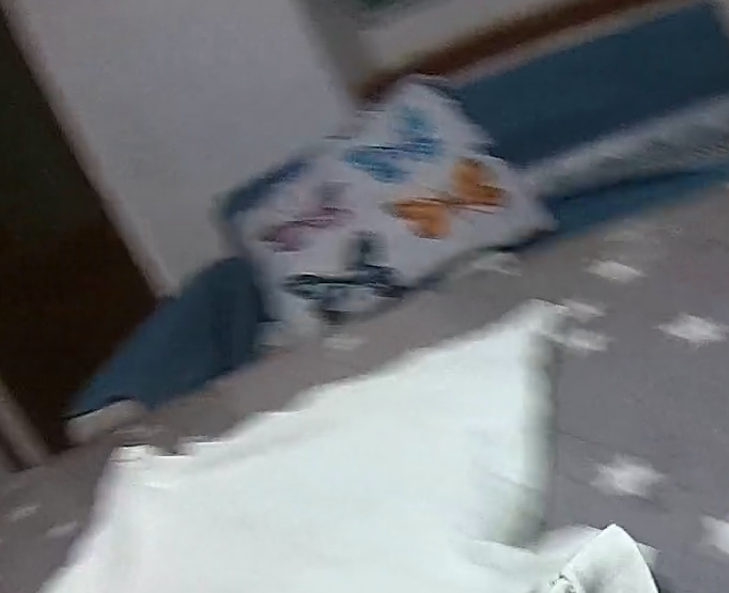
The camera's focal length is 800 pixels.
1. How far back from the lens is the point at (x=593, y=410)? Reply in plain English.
The depth is 1.2 ft.
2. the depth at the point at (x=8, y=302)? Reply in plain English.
Approximately 9.2 ft.
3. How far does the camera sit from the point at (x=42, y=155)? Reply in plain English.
Close to 8.5 ft.
